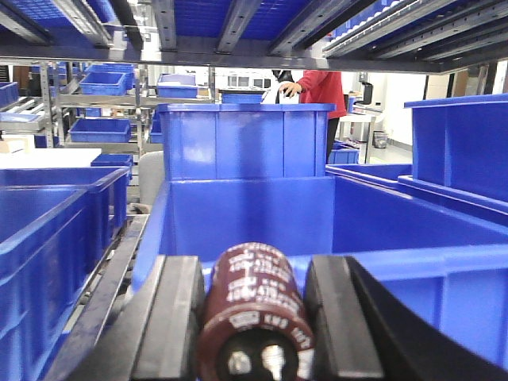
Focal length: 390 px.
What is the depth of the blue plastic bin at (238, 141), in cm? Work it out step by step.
True size: about 30.7 cm
Endpoints: (164, 141), (325, 141)
Size in pixels = 325 - 164 = 161 px
Distance from the camera = focal length * true size / size in pixels = 390 * 30.7 / 161 = 74.4 cm
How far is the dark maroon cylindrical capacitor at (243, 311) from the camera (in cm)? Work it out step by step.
True size: about 2.5 cm
Endpoints: (205, 311), (304, 311)
Size in pixels = 304 - 205 = 99 px
Distance from the camera = focal length * true size / size in pixels = 390 * 2.5 / 99 = 9.8 cm
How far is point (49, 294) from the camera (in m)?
0.478
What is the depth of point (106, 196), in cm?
81.1
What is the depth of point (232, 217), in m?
0.714
